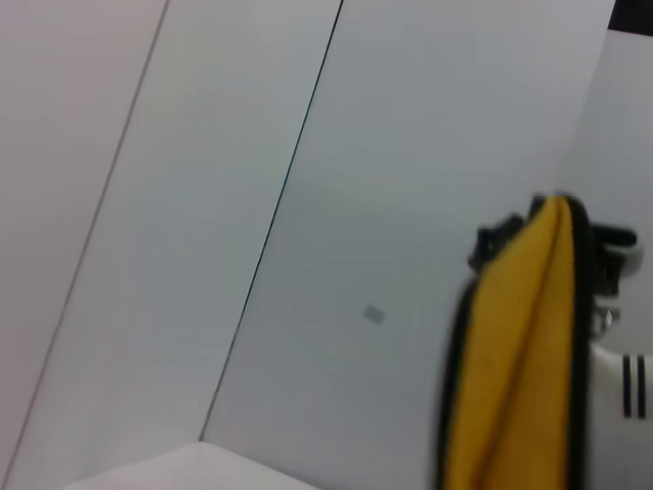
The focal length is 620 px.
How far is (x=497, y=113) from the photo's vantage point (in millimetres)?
888

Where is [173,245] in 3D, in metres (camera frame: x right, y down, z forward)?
(-0.160, -0.003, 0.683)

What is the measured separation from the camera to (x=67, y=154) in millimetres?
509

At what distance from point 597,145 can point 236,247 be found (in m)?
0.819

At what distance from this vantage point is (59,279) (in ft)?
1.755

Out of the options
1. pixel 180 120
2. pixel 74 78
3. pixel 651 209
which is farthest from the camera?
pixel 651 209

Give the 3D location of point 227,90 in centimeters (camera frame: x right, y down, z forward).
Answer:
(-10.4, -17.8, 70.2)

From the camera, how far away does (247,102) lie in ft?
2.460

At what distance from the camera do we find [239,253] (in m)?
0.833

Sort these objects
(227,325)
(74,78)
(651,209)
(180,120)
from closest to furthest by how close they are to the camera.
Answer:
(74,78) < (180,120) < (227,325) < (651,209)

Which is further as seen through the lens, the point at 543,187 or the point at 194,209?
the point at 543,187

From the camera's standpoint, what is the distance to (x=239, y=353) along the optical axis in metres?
0.887

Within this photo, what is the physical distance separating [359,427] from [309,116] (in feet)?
1.478

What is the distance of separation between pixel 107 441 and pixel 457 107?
24.84 inches

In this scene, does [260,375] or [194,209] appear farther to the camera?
[260,375]

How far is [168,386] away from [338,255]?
0.959ft

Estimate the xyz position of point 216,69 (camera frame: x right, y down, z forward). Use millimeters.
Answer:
(-111, -193, 675)

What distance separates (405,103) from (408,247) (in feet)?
0.694

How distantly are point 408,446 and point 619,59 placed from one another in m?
0.965

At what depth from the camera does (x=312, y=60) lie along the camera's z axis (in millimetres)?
891

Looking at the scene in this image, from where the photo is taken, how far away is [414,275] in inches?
34.31

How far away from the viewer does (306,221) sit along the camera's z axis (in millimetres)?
898

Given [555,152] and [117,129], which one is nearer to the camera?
[117,129]
